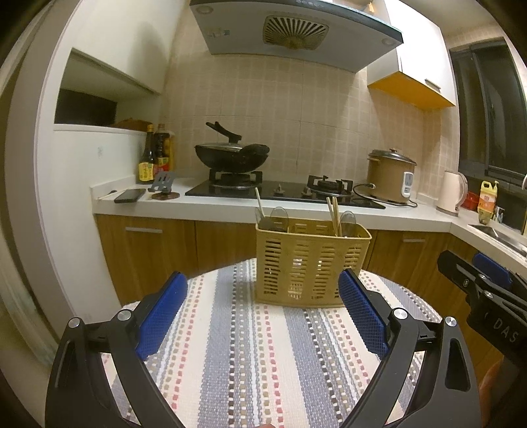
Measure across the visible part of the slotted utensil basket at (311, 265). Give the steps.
Real size ≈ 16.0 cm
Edge pixels: (308, 307), (314, 219)
Apparent size = √((314 - 308)² + (307 - 219)²) = 88 px
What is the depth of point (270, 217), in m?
0.358
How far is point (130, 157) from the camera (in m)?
0.736
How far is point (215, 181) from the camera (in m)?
0.822
